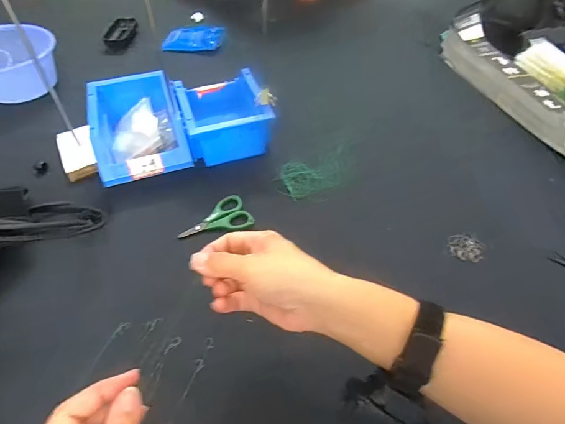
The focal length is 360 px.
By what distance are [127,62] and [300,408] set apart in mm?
807

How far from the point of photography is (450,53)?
0.76 metres

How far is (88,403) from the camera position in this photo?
23.9 centimetres

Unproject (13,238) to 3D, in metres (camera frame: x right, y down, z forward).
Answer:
(-0.298, 0.029, 0.395)

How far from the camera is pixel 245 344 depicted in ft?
1.22

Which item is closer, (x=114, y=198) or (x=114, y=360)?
(x=114, y=360)

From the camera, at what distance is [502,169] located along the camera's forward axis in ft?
2.21

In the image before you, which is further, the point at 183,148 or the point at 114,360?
the point at 183,148

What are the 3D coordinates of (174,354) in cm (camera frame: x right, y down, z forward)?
(-11.5, 15.2, 38.0)

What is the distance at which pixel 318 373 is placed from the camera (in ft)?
1.20

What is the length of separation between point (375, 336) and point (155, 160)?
39.1 centimetres

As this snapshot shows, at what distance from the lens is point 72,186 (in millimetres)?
538

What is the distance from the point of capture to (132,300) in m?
0.55

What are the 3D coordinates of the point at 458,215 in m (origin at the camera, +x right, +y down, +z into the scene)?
(0.400, 0.008, 0.809)

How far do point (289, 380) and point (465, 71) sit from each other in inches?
27.62

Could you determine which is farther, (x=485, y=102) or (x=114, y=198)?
(x=485, y=102)

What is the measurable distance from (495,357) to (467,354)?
2.1cm

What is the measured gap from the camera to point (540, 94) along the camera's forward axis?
61.4cm

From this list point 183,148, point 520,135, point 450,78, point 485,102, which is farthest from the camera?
point 450,78

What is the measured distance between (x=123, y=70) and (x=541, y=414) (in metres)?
0.91

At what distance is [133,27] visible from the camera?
838 mm

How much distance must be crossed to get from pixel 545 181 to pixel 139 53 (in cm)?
87.5

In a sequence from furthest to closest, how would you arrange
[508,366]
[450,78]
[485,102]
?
[450,78] → [485,102] → [508,366]
